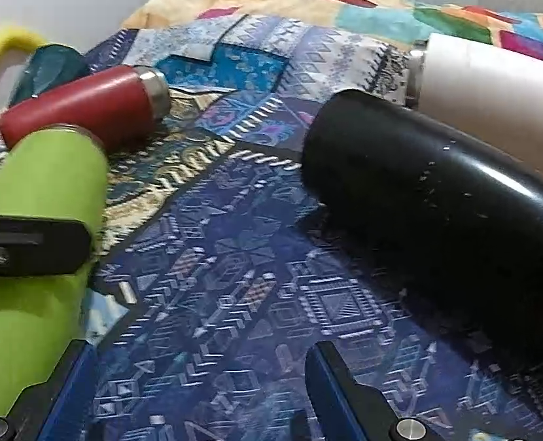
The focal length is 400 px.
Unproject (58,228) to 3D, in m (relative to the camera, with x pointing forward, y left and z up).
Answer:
(0.115, 0.067, -0.002)

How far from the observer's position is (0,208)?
0.403 ft

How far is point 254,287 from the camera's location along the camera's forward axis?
0.569 ft

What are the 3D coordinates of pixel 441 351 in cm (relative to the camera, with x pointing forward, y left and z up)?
(14.8, -7.1, -5.0)

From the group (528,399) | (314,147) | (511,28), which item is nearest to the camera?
(528,399)

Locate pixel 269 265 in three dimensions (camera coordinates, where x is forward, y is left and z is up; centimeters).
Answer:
(18.4, 0.1, -2.0)

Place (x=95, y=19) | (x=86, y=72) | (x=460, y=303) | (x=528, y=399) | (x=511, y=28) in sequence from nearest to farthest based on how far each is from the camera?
(x=528, y=399)
(x=460, y=303)
(x=86, y=72)
(x=511, y=28)
(x=95, y=19)

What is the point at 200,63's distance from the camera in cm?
55.9

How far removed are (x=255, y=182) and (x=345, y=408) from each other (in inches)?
6.71

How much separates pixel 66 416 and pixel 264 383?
0.076m

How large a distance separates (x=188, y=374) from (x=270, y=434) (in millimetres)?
38

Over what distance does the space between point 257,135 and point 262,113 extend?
1.60 inches

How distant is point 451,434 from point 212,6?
799 mm

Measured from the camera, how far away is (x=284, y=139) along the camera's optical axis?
0.937 ft

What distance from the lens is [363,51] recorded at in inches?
19.38

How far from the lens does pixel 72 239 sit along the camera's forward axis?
4.73 inches

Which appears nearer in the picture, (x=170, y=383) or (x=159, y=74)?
(x=170, y=383)

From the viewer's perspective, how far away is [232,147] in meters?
0.279

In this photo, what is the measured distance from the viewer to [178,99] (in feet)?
1.169

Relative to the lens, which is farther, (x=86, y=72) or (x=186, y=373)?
(x=86, y=72)

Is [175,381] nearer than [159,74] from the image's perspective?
Yes

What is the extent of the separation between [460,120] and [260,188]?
12.3cm

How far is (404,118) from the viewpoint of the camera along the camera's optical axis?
0.167 m
